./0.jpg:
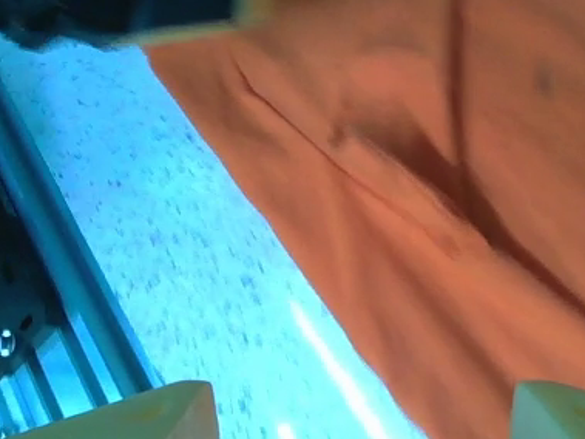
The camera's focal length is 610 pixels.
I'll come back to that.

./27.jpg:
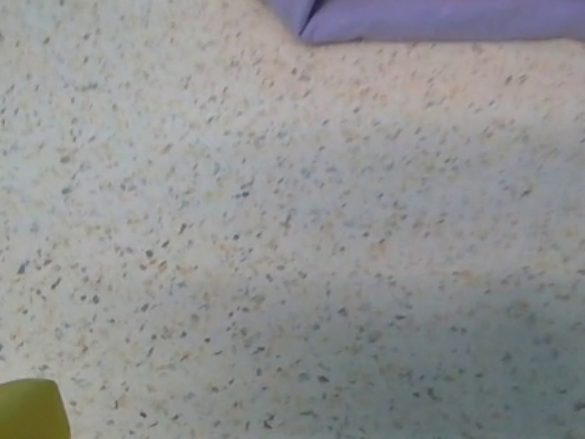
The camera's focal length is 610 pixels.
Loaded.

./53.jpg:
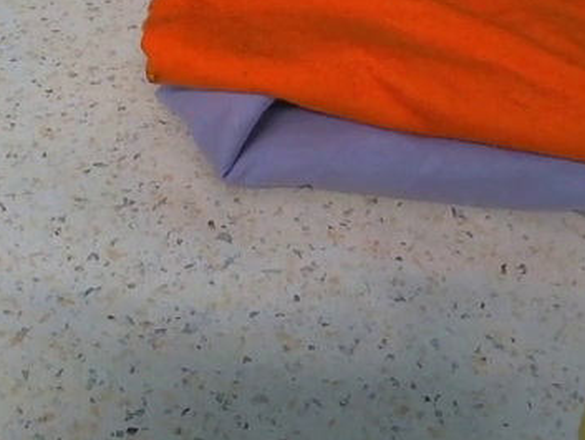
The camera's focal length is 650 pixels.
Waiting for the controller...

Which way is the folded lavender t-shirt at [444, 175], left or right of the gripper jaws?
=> right
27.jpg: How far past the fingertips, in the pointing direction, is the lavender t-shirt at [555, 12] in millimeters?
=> approx. 217 mm
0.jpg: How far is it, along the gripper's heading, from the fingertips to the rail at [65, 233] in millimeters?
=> approx. 231 mm
